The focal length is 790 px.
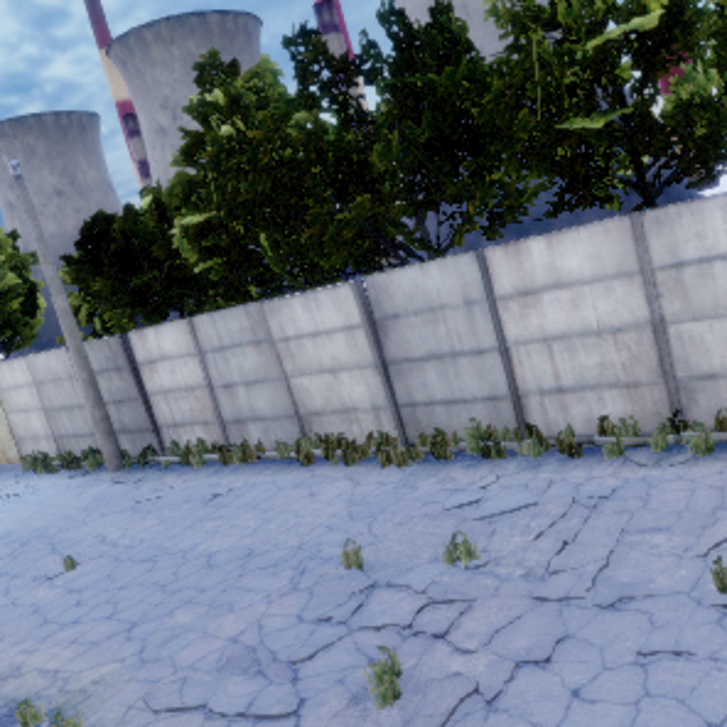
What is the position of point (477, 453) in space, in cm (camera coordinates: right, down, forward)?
(224, 172, 1495)

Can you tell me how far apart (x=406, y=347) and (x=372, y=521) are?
441cm

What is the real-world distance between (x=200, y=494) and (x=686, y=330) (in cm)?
1096

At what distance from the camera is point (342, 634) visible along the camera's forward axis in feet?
30.5

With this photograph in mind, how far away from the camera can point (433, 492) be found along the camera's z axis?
530 inches

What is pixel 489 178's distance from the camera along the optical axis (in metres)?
16.3

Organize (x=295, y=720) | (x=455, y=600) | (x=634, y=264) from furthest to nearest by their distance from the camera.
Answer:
(x=634, y=264) > (x=455, y=600) > (x=295, y=720)

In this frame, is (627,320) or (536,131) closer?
(627,320)

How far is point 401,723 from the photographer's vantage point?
7.29 meters

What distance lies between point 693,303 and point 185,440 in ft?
48.2

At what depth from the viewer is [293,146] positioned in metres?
17.4

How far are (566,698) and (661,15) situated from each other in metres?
12.5

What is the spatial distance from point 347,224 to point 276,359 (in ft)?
11.8

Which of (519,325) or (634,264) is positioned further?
(519,325)

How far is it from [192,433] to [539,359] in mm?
11208

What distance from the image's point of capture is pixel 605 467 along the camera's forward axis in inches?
482

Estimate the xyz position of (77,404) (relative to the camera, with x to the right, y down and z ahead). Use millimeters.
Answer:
(-8843, 1266, 25355)

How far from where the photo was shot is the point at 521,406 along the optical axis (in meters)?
14.7

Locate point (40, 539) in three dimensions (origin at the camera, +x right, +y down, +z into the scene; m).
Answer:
(-7.04, 3.87, 17.91)

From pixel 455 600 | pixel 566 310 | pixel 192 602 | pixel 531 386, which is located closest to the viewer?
pixel 455 600

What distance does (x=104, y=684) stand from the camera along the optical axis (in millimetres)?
9924

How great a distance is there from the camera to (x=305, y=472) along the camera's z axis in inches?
674

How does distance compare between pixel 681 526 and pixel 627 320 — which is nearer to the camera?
pixel 681 526
